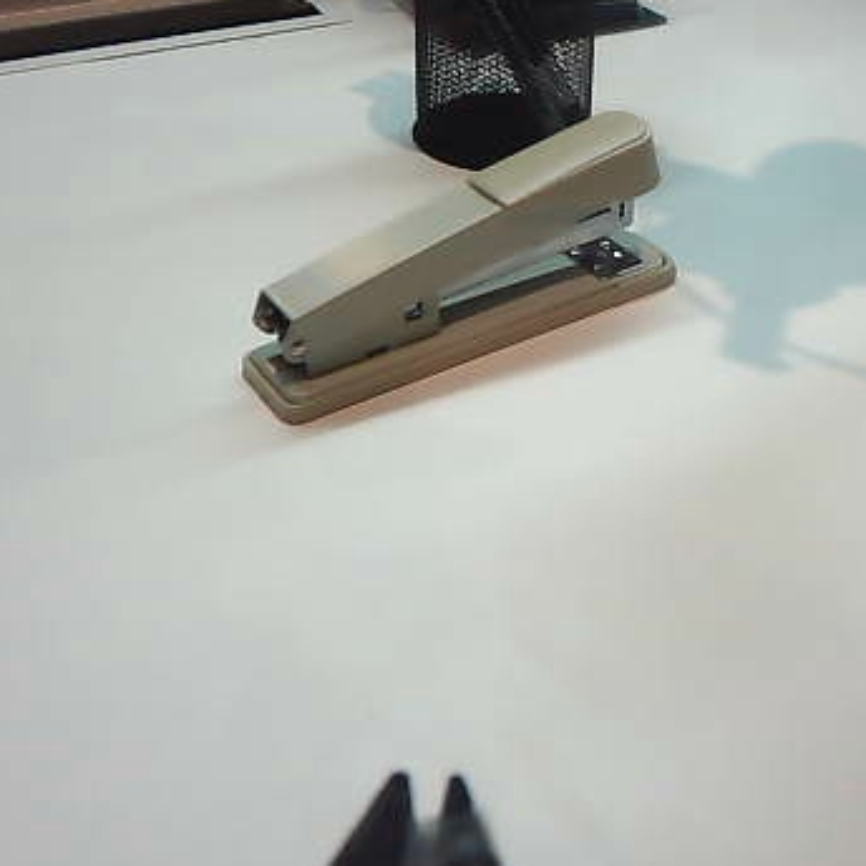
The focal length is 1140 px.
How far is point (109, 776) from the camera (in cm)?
25.1
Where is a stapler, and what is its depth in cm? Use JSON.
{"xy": [527, 250], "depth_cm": 38.2}
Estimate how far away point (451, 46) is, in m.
0.490
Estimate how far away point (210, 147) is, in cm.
51.7
